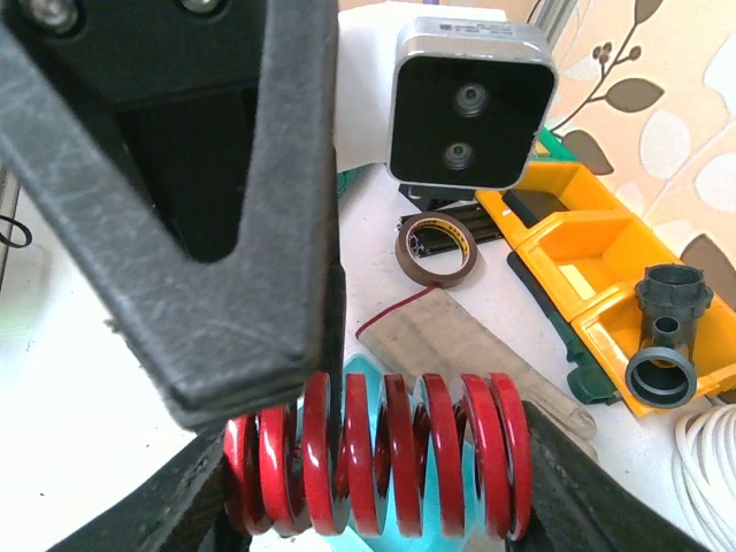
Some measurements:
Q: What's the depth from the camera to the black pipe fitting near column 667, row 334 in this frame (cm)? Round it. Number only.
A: 42
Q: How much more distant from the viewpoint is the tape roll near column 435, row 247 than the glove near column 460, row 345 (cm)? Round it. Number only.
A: 10
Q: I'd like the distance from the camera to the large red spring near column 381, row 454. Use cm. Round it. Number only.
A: 9
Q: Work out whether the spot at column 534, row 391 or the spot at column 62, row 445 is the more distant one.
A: spot at column 534, row 391
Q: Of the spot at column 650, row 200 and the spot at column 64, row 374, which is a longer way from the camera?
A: spot at column 650, row 200
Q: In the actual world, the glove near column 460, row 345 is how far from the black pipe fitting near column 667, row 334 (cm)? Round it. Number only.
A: 19
